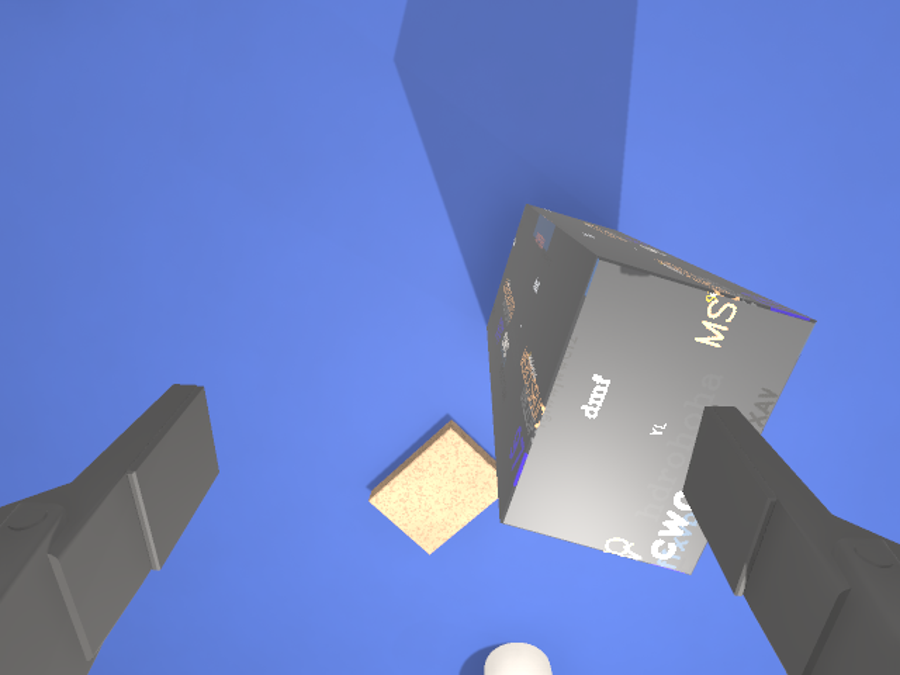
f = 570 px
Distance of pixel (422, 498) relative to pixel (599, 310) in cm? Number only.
29.5

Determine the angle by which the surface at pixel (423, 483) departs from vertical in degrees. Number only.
90

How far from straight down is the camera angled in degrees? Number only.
17

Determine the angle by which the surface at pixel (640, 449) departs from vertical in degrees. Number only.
90

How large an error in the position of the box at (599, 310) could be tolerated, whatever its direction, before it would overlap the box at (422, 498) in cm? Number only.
7.3

